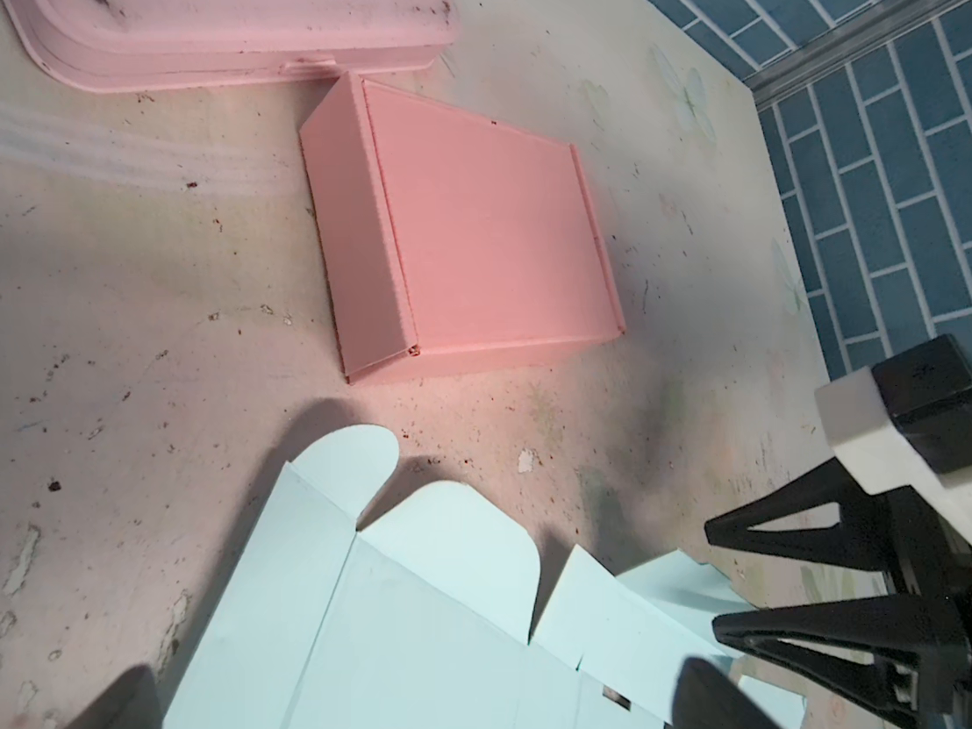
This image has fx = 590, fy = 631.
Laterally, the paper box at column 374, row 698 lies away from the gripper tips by 1.2cm left.
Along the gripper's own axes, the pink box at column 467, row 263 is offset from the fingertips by 2.5cm right, 0.8cm up and 16.6cm forward.
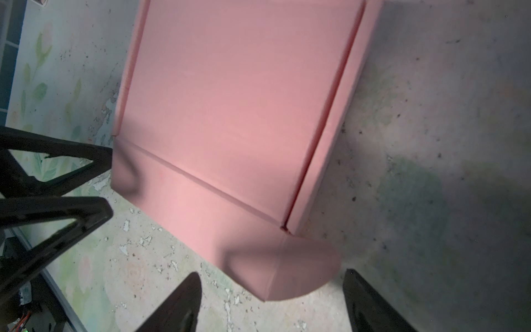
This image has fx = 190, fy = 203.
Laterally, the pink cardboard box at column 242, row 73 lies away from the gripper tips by 1.3cm left.
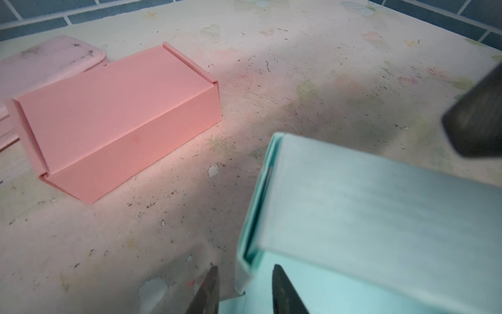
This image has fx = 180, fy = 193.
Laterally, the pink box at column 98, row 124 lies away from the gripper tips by 11.6cm left.
